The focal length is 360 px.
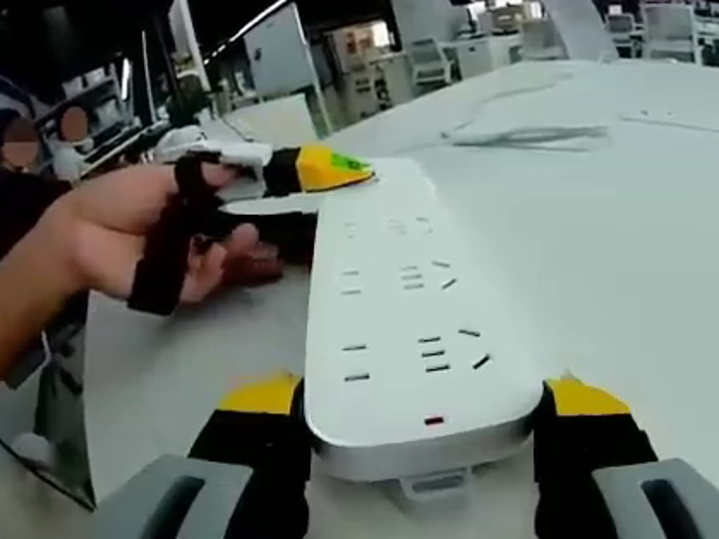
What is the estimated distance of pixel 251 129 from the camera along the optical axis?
1.840 m

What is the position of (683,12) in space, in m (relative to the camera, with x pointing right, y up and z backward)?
(2.167, 1.717, -1.218)

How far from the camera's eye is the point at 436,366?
102 mm

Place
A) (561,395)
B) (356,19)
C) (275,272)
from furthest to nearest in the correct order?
(356,19), (275,272), (561,395)

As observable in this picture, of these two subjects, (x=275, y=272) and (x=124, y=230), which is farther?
(x=275, y=272)

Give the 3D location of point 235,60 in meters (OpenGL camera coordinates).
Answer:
(-1.893, 2.849, -4.337)

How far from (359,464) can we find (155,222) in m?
0.196

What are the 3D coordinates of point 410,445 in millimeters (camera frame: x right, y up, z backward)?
(11, -45, -84)

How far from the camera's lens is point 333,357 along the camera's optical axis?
11.1 cm

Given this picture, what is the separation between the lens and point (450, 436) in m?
0.084

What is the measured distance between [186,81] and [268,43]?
94.9 centimetres

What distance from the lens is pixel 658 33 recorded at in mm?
1493

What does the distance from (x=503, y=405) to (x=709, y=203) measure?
0.718ft

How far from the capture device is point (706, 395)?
0.266 ft

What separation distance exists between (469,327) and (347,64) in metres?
5.398

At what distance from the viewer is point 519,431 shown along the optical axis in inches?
3.38

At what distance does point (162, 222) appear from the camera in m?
0.212

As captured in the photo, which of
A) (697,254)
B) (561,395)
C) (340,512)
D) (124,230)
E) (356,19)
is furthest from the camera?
(356,19)

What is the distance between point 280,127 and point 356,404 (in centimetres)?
201.9

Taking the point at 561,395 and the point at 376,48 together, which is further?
the point at 376,48

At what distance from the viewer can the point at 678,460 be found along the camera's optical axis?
0.152ft

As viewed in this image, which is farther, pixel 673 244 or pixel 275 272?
pixel 275 272

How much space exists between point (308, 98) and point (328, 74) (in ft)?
9.921
